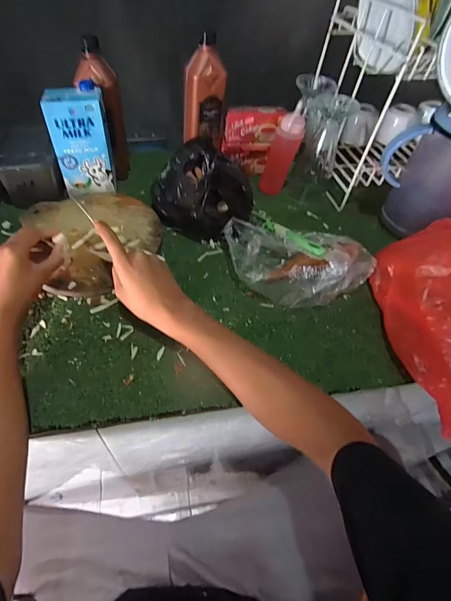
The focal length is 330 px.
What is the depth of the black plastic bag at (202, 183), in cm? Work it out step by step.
Endpoints: (172, 155), (248, 221)
Actual span ≈ 17.1 cm
Span in pixels = sqrt((248 - 172)^2 + (221 - 155)^2) = 101 px
Distance from the camera = focal length * actual span / span in pixels = 330 * 17.1 / 101 = 55.9 cm
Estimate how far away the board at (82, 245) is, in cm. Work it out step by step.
Endpoints: (21, 224), (161, 224)
Actual span ≈ 25.1 cm
Span in pixels = 161 - 21 = 140 px
Distance from the camera = focal length * actual span / span in pixels = 330 * 25.1 / 140 = 59.2 cm
